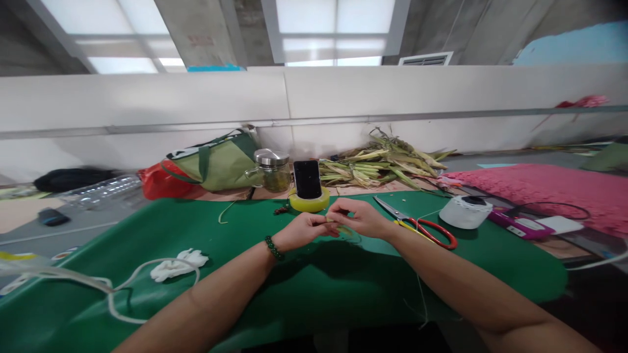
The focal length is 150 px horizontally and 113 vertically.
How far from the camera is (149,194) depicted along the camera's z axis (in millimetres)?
497

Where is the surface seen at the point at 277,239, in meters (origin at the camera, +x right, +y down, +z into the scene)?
(-0.055, 0.132, 0.249)

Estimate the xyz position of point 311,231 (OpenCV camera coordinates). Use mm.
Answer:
(1, 121, 261)

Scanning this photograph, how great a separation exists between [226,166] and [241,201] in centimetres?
15.8

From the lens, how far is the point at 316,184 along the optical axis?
0.451m

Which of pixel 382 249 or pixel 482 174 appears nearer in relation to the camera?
pixel 382 249

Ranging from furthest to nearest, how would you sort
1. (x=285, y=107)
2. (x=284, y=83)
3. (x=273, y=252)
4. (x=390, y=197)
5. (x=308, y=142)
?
(x=308, y=142) → (x=285, y=107) → (x=284, y=83) → (x=390, y=197) → (x=273, y=252)

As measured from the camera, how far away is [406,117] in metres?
0.675

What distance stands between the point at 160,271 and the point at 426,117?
1065 millimetres

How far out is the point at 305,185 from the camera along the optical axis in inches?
17.74

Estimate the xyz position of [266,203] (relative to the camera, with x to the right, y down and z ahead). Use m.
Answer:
(-0.143, 0.106, 0.485)

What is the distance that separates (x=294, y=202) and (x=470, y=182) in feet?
2.053

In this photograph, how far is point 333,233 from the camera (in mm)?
309

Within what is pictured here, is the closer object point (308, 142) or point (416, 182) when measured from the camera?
point (416, 182)

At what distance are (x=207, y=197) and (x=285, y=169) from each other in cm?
32.3

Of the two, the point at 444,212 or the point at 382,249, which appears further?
the point at 444,212

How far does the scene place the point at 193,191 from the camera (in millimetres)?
585

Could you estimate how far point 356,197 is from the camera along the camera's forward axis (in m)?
0.495

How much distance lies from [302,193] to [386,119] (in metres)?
0.577

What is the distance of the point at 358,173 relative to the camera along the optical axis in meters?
0.568

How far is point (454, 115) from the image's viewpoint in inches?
27.35

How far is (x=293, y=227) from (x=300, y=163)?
0.819ft

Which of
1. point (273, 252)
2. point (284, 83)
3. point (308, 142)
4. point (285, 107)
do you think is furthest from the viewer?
point (308, 142)
